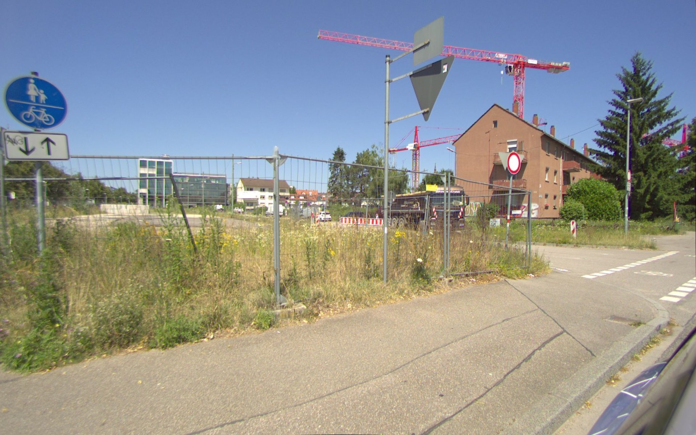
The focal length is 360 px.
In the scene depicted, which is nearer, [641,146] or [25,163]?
[641,146]

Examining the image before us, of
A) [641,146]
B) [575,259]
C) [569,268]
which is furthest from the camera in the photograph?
[641,146]

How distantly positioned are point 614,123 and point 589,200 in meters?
9.34

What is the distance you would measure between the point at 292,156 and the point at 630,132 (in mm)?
47634

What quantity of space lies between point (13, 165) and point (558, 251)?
85.0 m

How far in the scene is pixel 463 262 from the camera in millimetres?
6796

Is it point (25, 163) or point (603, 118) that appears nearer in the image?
point (603, 118)

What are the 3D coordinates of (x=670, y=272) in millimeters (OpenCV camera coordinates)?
(8749, 1516, 9637)

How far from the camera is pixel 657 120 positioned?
37.7 m

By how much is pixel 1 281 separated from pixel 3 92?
2.14 meters

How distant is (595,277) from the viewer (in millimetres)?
8591

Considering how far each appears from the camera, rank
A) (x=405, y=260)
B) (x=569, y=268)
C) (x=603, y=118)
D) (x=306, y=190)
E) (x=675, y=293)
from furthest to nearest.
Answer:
(x=603, y=118) → (x=569, y=268) → (x=675, y=293) → (x=405, y=260) → (x=306, y=190)

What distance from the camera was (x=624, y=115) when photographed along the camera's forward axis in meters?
38.9

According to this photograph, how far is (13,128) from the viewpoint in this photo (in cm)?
415

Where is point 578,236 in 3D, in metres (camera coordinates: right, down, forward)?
(12.37, 1.15, 18.90)

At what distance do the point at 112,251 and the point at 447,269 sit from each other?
17.3ft

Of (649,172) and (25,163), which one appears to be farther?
(25,163)

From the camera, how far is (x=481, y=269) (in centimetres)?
711

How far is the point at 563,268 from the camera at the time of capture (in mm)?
10097

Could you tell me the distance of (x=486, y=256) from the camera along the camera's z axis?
759cm

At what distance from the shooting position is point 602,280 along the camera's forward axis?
8207mm

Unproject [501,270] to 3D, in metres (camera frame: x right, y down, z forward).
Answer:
(3.40, 1.19, 7.73)

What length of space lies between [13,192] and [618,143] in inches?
3608
